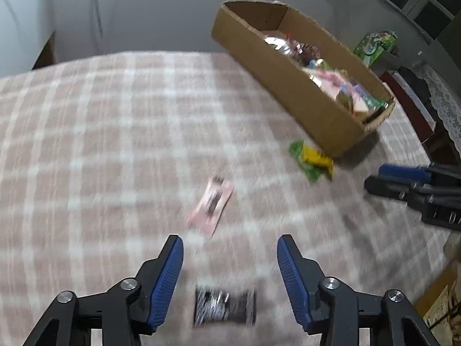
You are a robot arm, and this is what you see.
- How big is the pink sachet along its longest side? Report lengths in cm. Digits only.
= 4.9
- the cloth at pixel (80, 163) vs the yellow packet, which is further away
= yellow packet
- Looking at the picture, what's the actual width of the pink sachet? Report lengths in cm. Digits only.
= 2.0
